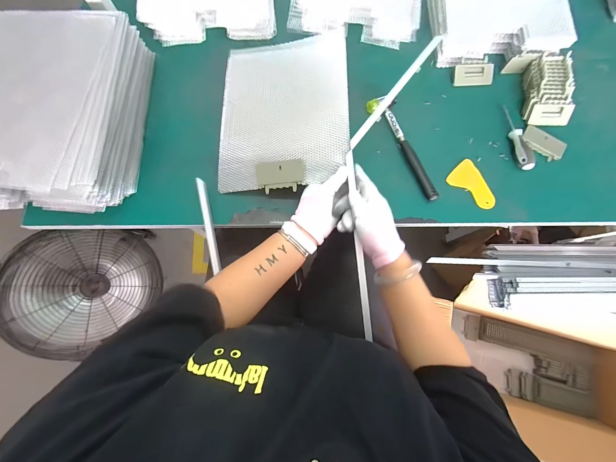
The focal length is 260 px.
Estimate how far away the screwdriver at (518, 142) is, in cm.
54.1
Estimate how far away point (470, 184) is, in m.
0.524
